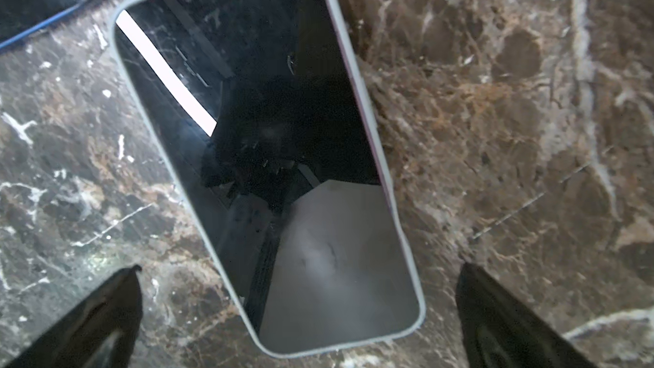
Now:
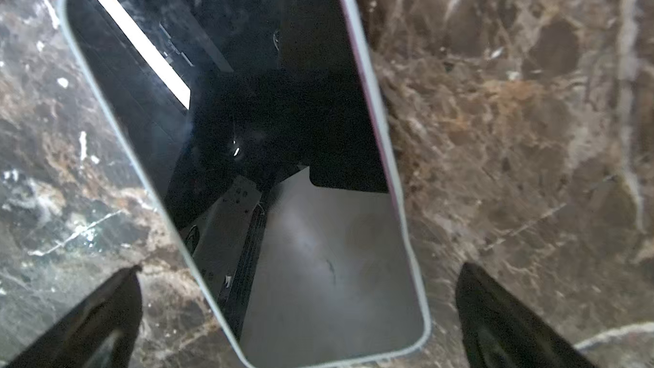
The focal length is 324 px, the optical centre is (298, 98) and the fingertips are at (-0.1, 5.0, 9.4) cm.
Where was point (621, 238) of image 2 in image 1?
[599, 226]
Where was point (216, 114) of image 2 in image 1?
[233, 116]
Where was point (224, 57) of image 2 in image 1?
[237, 68]
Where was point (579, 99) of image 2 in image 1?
[545, 98]
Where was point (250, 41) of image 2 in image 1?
[260, 54]
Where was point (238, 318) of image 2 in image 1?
[257, 307]
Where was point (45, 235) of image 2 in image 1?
[86, 227]
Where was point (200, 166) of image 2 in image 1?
[220, 161]
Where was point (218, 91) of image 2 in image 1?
[234, 96]
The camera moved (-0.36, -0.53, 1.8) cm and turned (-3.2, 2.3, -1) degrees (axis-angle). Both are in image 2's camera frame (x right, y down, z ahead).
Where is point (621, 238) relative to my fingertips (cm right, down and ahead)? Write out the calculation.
Same point in image 1: (599, 226)
Lens distortion: small
Corrected for the turn = (599, 226) rotated by (3.2, -2.3, 1) degrees = (568, 206)
Parallax in x = 568 - 621 = -53 px
Pixels from centre = 568 - 298 = 270 px
Depth = (focal length * move right - pixels from centre * move ahead) / parallax = (324 * (-0.36) - 270 * 1.8) / (-53) = (-116.64 - 486) / (-53) = -602.64 / (-53) = 11.4 cm
Right of the camera: about 11.4 cm
Down from the camera: about 4.6 cm
From the fingertips = (right, down, depth) - fingertips = (11.4, 4.6, 11.4) - (-0.1, 5.0, 9.4) = (11.5, -0.4, 2.0) cm
Between the fingers? no
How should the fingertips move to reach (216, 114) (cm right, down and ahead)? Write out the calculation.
Same point in image 1: (233, 116)
Lens distortion: small, but non-square pixels can throw off triangulation
Depth by eye: about 9.7 cm
Right of the camera = (x - centre x) * depth / focal length = (216 - 298) * 9.7 / 324 = -2.5 cm
Down from the camera = (y - centre y) * depth / focal length = (114 - 98) * 9.7 / 324 = 0.5 cm
From the fingertips = (right, down, depth) - fingertips = (-2.5, 0.5, 9.7) - (-0.1, 5.0, 9.4) = (-2.4, -4.5, 0.3) cm
Between the fingers? no
